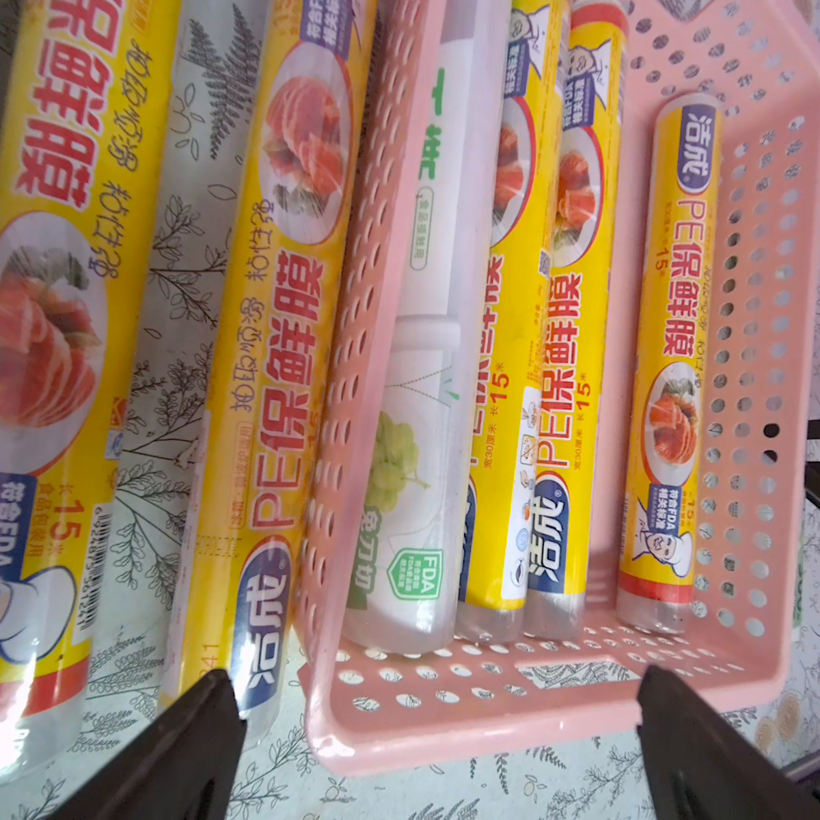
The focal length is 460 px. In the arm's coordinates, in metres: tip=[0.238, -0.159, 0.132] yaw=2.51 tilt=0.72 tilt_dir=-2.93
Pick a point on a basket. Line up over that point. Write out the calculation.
Basket: at (395, 713)
Where the gripper would land: (331, 580)
Offset right in the picture ≈ 0.010 m
Offset up in the picture ≈ -0.030 m
Picture right, in the arm's axes = (cos(yaw), sin(yaw)) = (cos(2.51), sin(2.51)) = (-0.807, 0.590)
Picture up, in the arm's axes = (-sin(yaw), cos(yaw)) = (-0.590, -0.807)
Move = offset right × picture right + offset up × picture up = 0.010 × (-0.807, 0.590) + (-0.030) × (-0.590, -0.807) = (0.010, 0.030) m
Goal = tip + move = (0.238, -0.159) + (0.010, 0.030) = (0.248, -0.129) m
Length of the move = √(0.010² + 0.030²) = 0.032 m
Lined up before moving (within 0.02 m)? 0.032 ≥ 0.02, so no
